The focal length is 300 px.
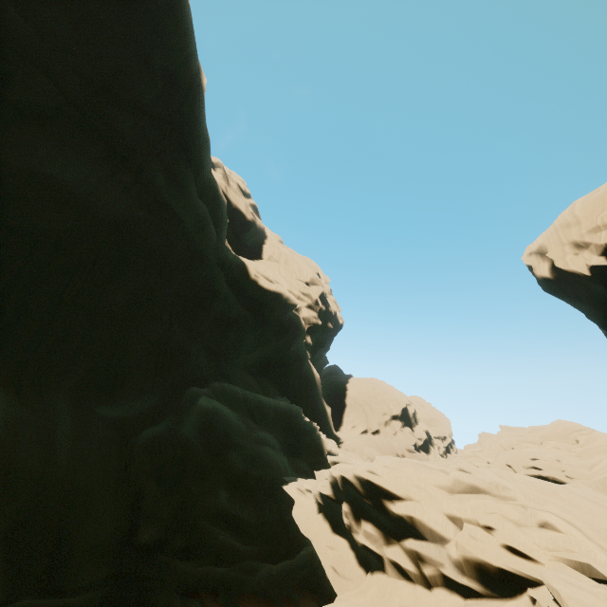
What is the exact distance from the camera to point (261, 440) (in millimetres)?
17781

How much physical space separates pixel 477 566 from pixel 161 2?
26491mm

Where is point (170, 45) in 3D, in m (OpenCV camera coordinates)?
(-7.73, -14.94, 17.61)

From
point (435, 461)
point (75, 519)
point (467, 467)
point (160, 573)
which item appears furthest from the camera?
point (435, 461)

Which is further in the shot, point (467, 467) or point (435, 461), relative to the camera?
point (435, 461)

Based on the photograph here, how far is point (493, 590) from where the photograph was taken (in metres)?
5.93

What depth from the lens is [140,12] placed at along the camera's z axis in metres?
15.5

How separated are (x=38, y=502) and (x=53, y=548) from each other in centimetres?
179

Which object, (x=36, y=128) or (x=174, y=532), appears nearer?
(x=36, y=128)

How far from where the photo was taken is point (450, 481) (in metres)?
6.94

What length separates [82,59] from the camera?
1441cm

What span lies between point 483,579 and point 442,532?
939 mm

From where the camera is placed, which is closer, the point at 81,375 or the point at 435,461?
the point at 81,375

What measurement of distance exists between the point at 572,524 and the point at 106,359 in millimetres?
17229

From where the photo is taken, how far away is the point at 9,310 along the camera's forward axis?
11.5 meters

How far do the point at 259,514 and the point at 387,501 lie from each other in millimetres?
8390

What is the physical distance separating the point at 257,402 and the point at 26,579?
13829 millimetres

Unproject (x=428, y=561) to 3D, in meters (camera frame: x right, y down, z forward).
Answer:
(2.78, 5.76, 6.77)

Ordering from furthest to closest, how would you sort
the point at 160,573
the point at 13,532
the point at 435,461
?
the point at 435,461
the point at 160,573
the point at 13,532

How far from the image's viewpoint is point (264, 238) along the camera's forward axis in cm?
5759

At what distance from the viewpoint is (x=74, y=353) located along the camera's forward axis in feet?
44.2

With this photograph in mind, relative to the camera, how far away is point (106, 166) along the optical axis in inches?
568

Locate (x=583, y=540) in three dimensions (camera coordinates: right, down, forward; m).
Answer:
(5.04, 4.26, 5.46)
